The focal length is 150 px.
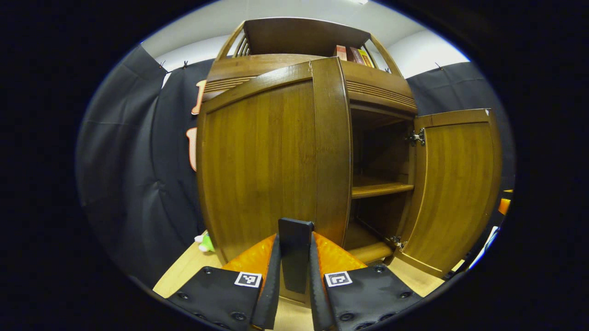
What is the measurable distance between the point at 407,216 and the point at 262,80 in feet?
1.697

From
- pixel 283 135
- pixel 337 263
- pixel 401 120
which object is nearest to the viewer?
pixel 337 263

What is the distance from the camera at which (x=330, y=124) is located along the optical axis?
141 mm

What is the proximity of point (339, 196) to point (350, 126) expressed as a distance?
81 mm

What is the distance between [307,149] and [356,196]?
21.2 centimetres

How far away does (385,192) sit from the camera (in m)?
0.305

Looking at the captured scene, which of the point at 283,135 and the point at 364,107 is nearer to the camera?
the point at 283,135

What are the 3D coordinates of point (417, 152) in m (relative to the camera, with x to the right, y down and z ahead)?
(0.336, -0.044, 0.292)

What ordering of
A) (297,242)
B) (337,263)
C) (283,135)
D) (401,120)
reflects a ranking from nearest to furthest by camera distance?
(337,263) → (297,242) → (283,135) → (401,120)

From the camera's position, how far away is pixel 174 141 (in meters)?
0.699

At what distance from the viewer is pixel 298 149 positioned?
158mm

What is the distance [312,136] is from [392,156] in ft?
1.360

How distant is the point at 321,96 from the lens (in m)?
0.141

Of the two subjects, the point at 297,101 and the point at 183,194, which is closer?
the point at 297,101

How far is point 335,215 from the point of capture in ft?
0.476

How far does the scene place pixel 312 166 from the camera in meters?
0.153

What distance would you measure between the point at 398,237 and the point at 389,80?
0.554 meters

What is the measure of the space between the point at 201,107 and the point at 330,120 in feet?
0.863

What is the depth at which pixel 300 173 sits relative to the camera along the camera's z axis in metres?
0.158

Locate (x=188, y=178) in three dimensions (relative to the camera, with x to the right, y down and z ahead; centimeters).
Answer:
(-64.6, 7.7, 74.4)

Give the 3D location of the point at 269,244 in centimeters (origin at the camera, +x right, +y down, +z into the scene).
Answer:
(-2.1, 7.7, 11.2)

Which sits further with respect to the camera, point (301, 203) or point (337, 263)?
point (301, 203)

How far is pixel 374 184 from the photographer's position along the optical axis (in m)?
0.389
